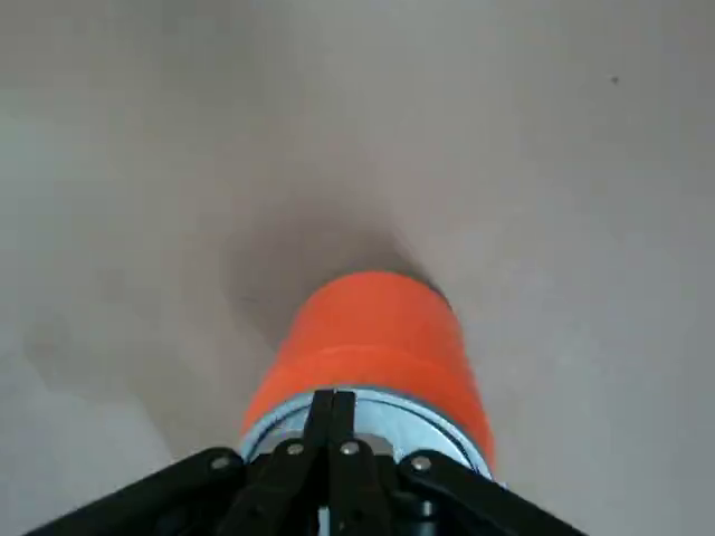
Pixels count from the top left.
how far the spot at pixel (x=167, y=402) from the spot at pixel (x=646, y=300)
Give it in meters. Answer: 0.505 m
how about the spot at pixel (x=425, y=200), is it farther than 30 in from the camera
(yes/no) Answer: No
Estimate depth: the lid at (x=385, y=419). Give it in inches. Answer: 7.3 in
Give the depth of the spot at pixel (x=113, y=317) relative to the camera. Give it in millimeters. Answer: 453 mm
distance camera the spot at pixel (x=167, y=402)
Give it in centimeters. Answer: 47.5 cm
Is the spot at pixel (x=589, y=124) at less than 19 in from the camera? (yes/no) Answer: Yes
